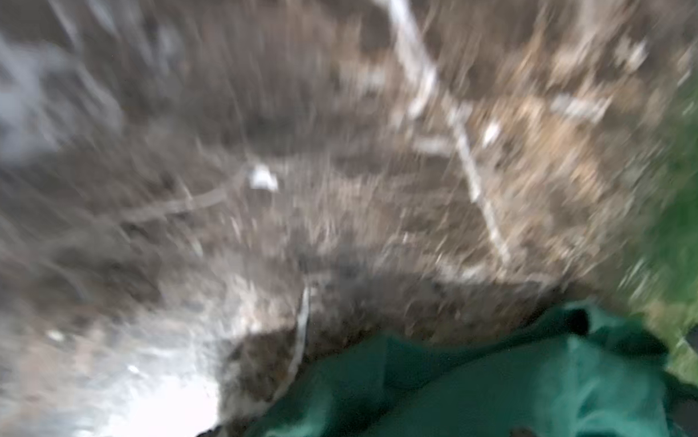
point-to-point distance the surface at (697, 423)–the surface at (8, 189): 0.28 meters
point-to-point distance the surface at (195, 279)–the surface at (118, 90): 0.05 meters
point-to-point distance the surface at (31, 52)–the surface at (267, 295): 0.09 meters
